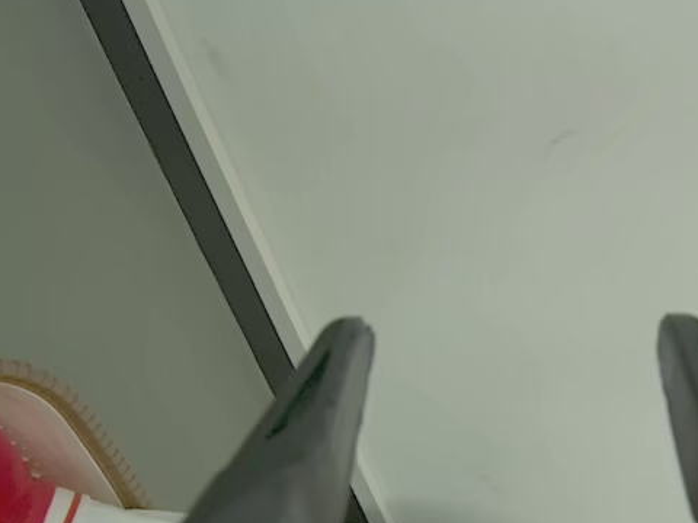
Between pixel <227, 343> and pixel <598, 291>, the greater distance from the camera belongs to pixel <227, 343>.
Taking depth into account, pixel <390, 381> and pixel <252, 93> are 0.31 m apart.
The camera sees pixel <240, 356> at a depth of 0.78 m.
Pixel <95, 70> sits 0.67 m from the camera.
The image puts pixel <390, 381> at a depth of 0.75 m.
